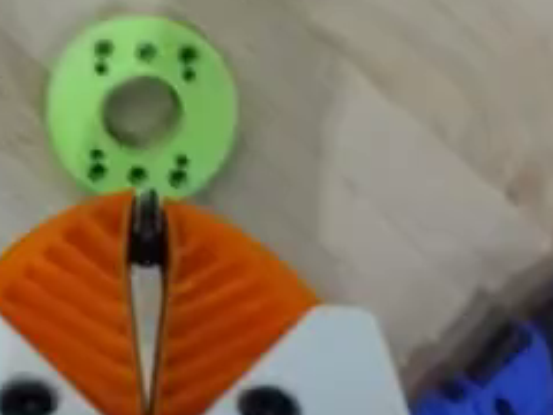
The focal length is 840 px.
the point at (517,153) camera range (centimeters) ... 44
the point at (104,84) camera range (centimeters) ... 37
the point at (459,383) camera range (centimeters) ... 44
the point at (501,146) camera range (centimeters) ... 44
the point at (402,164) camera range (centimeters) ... 43
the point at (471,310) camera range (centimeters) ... 47
